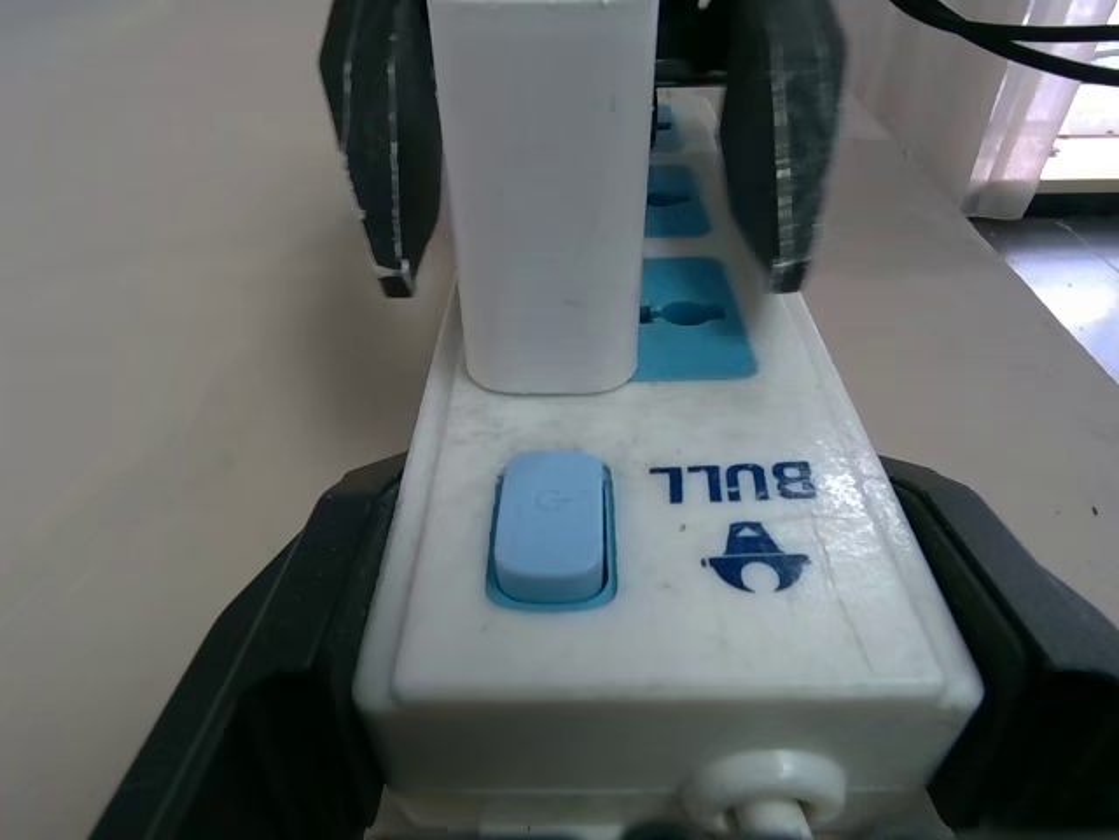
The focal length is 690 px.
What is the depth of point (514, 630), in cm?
6.2
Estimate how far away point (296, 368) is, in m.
0.15
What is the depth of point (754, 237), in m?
0.08
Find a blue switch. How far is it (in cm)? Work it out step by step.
Position in the image: (553, 524)
Endpoints: (493, 529), (611, 529)
Span in pixels = 611 - 493 = 118 px
Real span ~ 1.1 cm
Distance = focal length * real span / span in pixels = 690 * 1.1 / 118 = 6.4 cm
